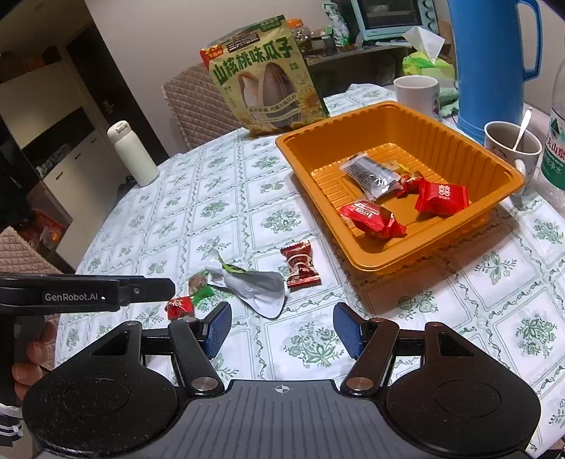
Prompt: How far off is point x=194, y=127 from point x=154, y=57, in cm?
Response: roughly 49.5 centimeters

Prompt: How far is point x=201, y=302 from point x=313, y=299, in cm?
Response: roughly 13.5 centimeters

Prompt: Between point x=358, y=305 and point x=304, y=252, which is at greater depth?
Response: point x=304, y=252

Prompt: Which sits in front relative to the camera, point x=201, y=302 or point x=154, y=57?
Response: point x=201, y=302

